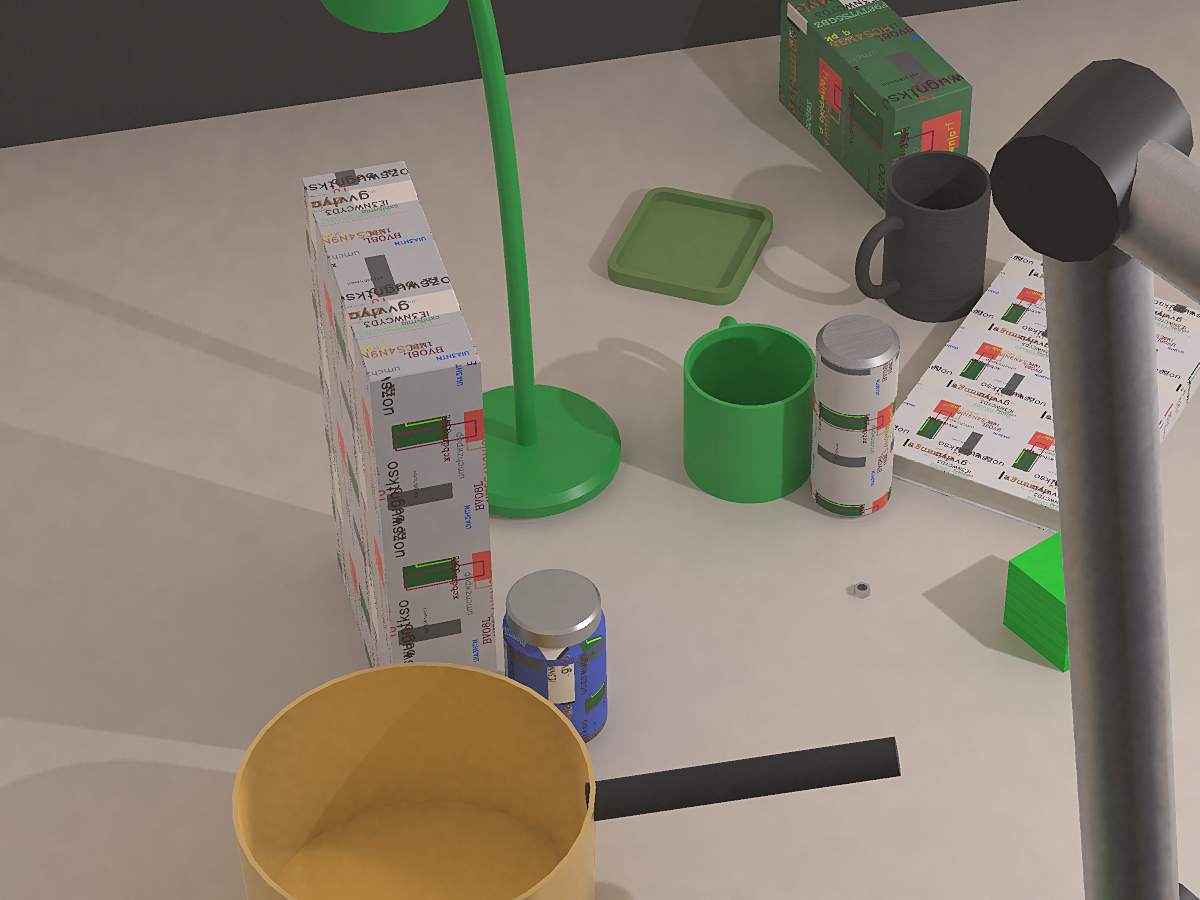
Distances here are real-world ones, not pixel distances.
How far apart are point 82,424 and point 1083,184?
0.99m

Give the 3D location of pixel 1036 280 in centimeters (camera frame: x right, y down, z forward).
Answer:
(30.6, -11.9, 223.2)

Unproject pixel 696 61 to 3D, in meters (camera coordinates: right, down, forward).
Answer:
(0.075, -0.302, 2.478)

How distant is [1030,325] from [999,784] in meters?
0.41

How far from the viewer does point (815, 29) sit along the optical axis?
92.13 inches

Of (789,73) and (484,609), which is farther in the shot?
(789,73)

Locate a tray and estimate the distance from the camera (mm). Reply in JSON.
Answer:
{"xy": [690, 246], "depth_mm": 2297}

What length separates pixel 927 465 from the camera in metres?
2.09

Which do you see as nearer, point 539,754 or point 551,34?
point 539,754

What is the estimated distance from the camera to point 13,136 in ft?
7.88

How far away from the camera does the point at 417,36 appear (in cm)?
242.7

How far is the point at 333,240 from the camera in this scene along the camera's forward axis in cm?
181.0

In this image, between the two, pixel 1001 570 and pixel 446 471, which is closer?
pixel 446 471

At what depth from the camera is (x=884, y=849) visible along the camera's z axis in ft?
6.12

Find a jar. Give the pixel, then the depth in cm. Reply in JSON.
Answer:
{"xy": [559, 644], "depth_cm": 186.6}

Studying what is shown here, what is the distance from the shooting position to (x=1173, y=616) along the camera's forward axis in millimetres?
2008

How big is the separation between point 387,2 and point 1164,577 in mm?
712

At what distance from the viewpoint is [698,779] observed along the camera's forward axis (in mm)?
1742

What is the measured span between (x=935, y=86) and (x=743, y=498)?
0.38 metres
